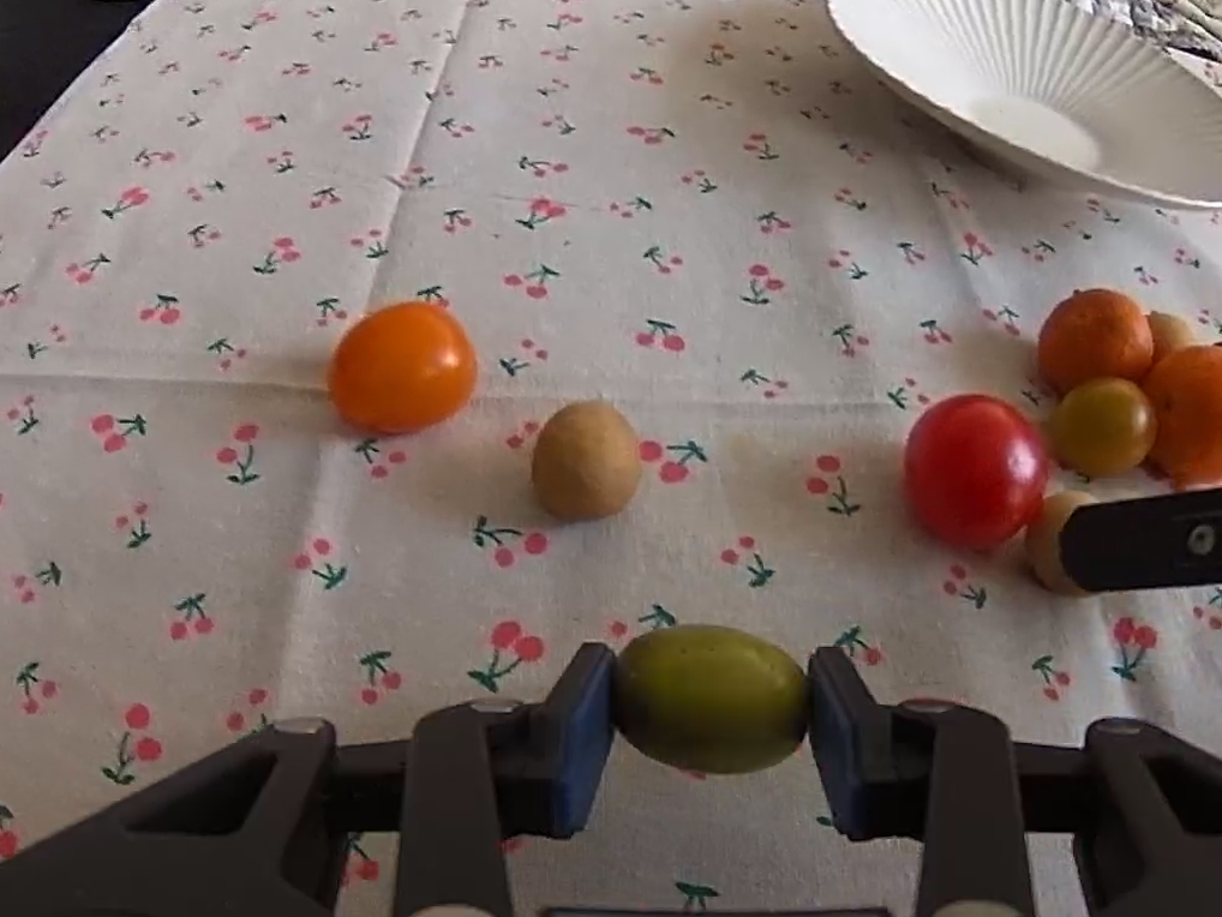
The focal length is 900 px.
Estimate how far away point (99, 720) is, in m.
0.155
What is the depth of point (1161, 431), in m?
0.237
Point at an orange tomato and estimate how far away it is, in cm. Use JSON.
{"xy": [402, 367], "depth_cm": 20.5}
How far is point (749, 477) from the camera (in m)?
0.226
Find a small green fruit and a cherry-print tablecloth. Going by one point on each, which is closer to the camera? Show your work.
Small green fruit: pixel (714, 696), depth: about 13.5 cm
Cherry-print tablecloth: pixel (606, 178), depth: about 30.2 cm
Compare the depths: 13.5 < 30.2
Answer: small green fruit
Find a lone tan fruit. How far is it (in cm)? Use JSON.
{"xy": [585, 457], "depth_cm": 19.9}
